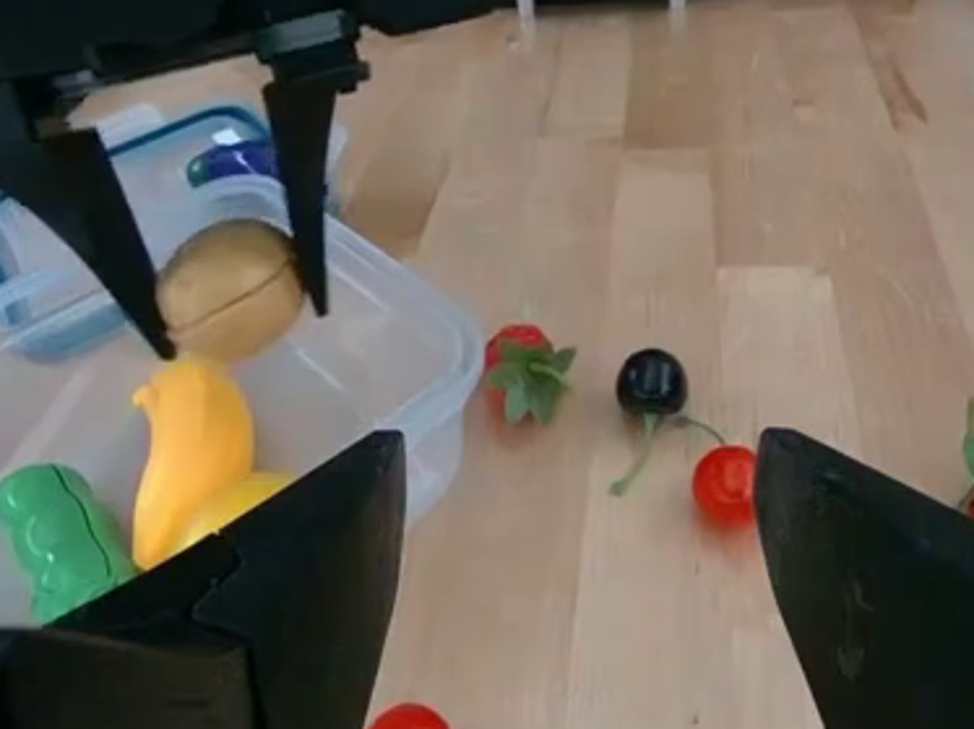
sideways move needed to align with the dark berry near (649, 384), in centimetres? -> right by 4.0
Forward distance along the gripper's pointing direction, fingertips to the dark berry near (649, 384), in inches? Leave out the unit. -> 7.0
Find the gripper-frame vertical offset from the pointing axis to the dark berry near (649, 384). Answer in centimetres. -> down by 6.5
